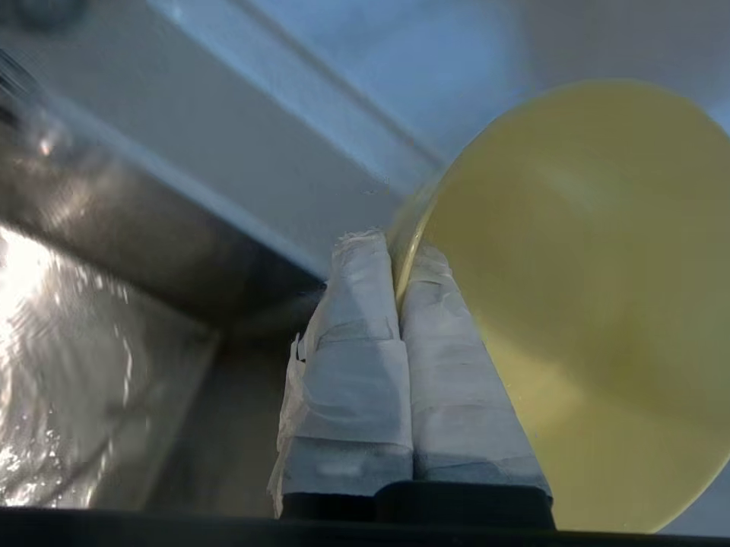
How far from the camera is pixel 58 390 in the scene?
0.42 m

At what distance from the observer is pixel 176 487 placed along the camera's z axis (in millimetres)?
435

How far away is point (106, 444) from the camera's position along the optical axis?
43.1 cm

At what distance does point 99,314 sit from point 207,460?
6.79 inches

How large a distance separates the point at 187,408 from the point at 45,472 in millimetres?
127

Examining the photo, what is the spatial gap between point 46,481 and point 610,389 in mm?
440

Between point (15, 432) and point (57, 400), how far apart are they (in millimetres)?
38

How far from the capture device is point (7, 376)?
40.3 cm

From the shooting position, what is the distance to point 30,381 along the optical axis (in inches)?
16.21

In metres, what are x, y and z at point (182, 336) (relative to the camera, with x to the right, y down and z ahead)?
(-0.186, 0.064, 0.492)

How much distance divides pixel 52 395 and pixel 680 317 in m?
0.47

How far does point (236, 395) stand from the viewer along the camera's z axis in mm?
447

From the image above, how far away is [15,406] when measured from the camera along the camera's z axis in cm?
40.1

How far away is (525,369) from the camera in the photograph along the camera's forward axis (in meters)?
0.20

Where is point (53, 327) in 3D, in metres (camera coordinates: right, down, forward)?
(-0.285, 0.049, 0.432)

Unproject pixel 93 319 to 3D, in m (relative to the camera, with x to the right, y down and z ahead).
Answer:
(-0.257, 0.043, 0.450)

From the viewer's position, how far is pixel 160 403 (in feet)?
1.53
